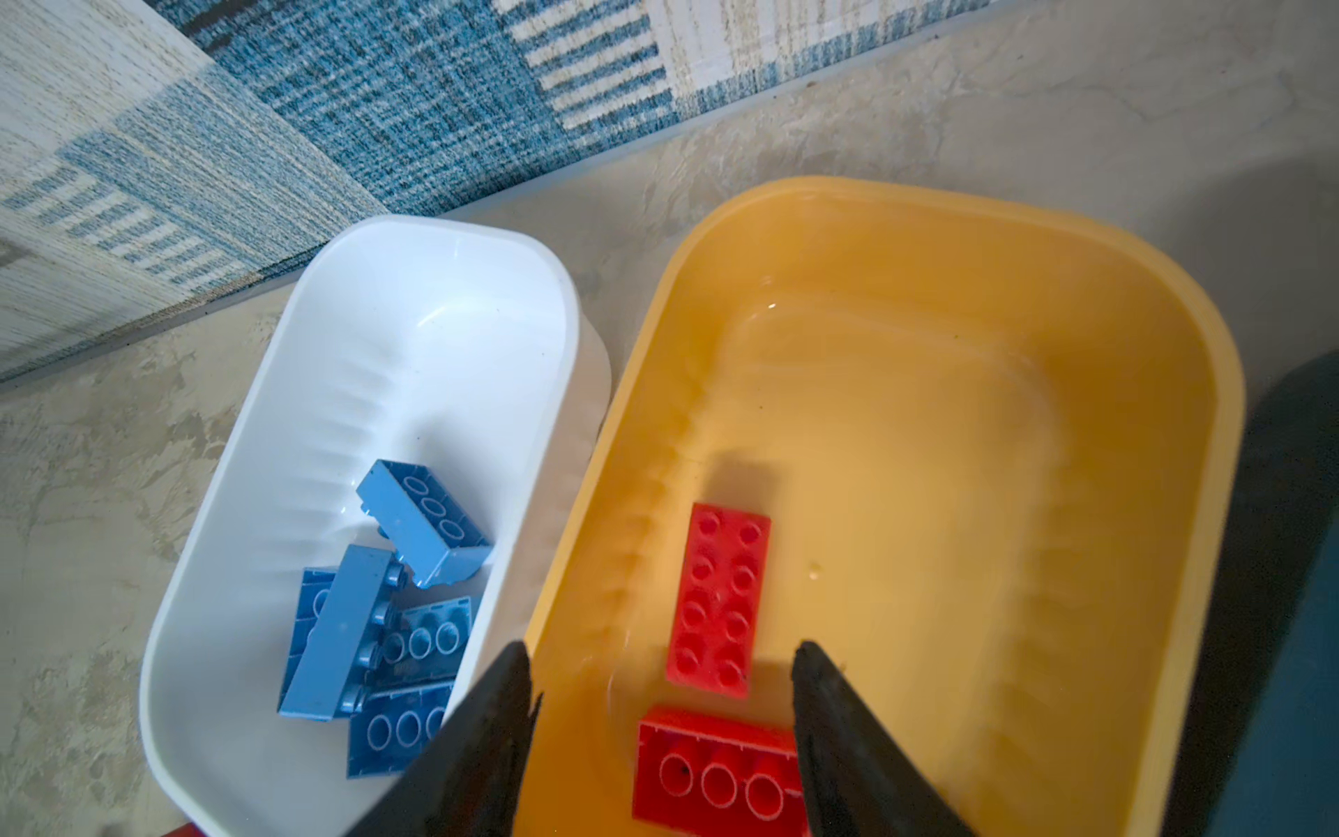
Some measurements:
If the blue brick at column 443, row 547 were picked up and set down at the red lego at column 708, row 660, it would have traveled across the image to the right.
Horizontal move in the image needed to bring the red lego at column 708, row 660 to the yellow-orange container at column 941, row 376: right.
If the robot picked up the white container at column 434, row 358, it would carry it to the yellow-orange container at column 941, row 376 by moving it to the right in the frame.
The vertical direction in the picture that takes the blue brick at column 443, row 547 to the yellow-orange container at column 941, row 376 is up.
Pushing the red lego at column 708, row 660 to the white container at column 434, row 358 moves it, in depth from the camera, farther
